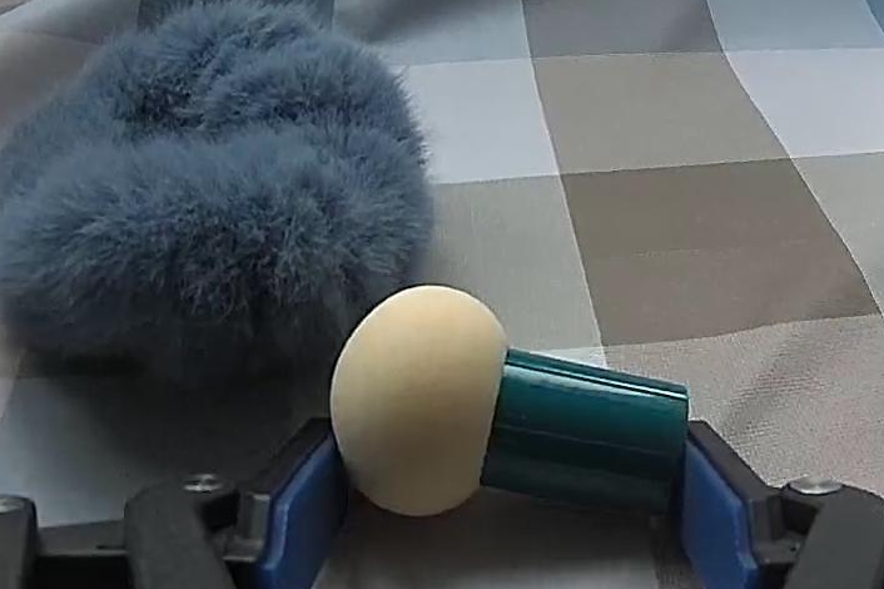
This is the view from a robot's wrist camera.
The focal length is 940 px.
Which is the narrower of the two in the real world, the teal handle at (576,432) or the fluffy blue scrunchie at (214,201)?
the teal handle
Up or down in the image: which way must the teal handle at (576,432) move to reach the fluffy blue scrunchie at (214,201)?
up
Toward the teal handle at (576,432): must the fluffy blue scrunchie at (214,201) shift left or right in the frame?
right
